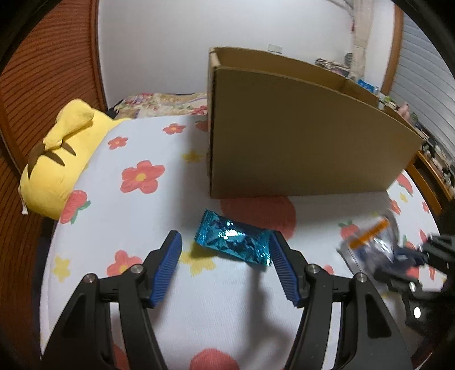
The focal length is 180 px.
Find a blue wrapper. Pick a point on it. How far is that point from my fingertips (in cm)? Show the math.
Where the fingertips would meet: at (225, 234), depth ~ 13.1 cm
Blue wrapper: at (242, 240), depth ~ 13.3 cm
Ahead = object depth - fingertip depth = 13.3 - 13.1 = 0.2 cm
Right of the fingertips ~ 1.3 cm
Down from the fingertips ~ 0.6 cm
Straight-line distance = sqrt(ahead**2 + right**2 + down**2) = sqrt(0.2**2 + 1.3**2 + 0.6**2) = 1.4 cm
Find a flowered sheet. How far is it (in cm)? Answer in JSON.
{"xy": [225, 314], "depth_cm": 10.5}
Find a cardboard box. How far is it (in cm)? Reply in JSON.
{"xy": [291, 127], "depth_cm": 11.1}
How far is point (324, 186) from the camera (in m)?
0.173
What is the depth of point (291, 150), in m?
0.128
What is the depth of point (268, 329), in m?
0.097
